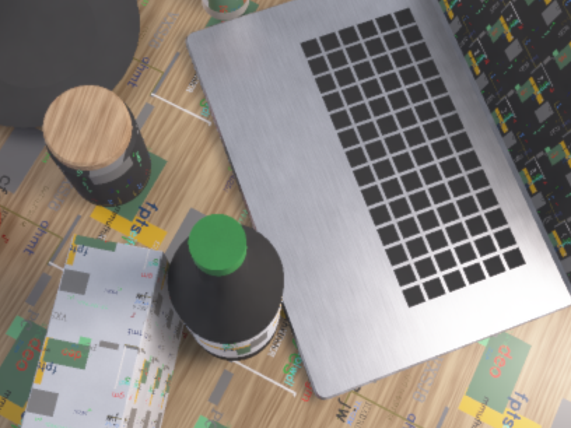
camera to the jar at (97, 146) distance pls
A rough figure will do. 64 cm
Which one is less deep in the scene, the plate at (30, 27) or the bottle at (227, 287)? the bottle
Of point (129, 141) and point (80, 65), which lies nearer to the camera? point (129, 141)
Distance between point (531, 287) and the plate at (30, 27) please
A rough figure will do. 52 cm
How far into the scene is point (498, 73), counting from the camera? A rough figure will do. 73 cm
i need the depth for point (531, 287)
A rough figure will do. 73 cm
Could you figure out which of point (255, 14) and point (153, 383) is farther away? point (255, 14)
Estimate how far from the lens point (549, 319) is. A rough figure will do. 74 cm
